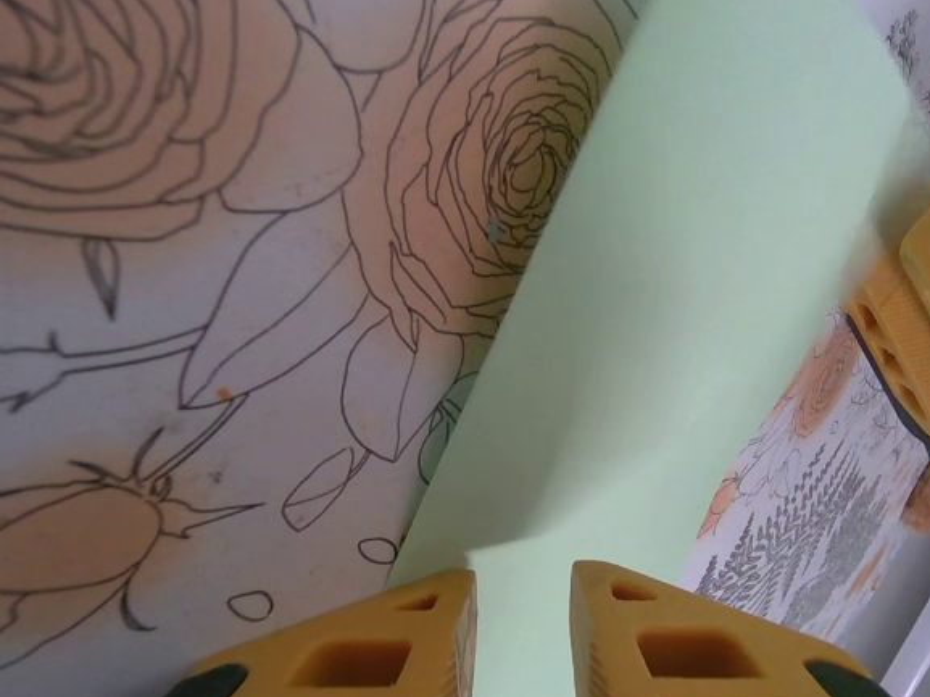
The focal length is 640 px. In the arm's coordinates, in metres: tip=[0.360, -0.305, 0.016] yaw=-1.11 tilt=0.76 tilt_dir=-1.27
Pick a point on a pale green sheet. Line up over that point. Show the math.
Pale green sheet: at (682, 281)
Going straight down, the gripper lands at: (497, 573)
Error right in the image ≈ 0.037 m
Error up in the image ≈ 0.037 m
Image right, in the arm's axes = (cos(yaw), sin(yaw)) = (cos(-1.11), sin(-1.11)) = (0.445, -0.896)
Image up, in the arm's axes = (-sin(yaw), cos(yaw)) = (0.896, 0.445)
Move = error right × image right + error up × image up = 0.037 × (0.445, -0.896) + 0.037 × (0.896, 0.445) = (0.050, -0.017) m
New position = tip + move = (0.360, -0.305) + (0.050, -0.017) = (0.410, -0.322) m
Length of the move = √(0.050² + (-0.017)²) = 0.053 m
Lined up to begin with (within 0.02 m)? 0.053 ≥ 0.02, so no
